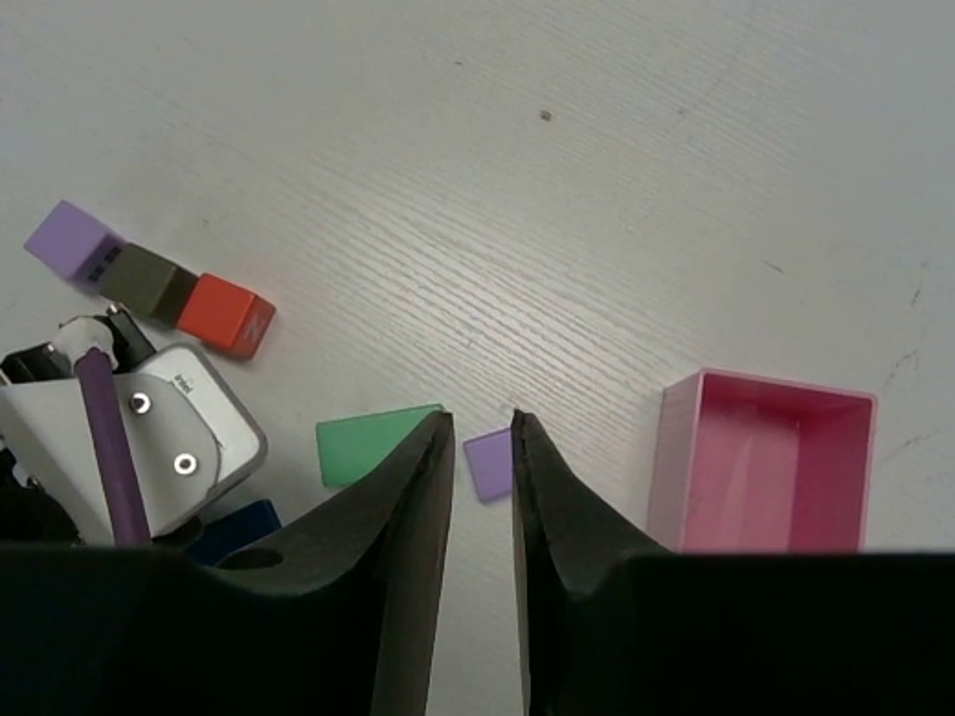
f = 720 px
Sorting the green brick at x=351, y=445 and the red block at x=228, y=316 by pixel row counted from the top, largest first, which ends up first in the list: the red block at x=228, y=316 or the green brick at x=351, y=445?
the green brick

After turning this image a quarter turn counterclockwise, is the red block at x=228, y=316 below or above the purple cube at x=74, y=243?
above

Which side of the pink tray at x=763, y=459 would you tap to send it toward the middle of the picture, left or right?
right

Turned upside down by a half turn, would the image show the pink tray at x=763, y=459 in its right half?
no

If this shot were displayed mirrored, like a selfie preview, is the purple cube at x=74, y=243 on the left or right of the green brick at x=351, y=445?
right

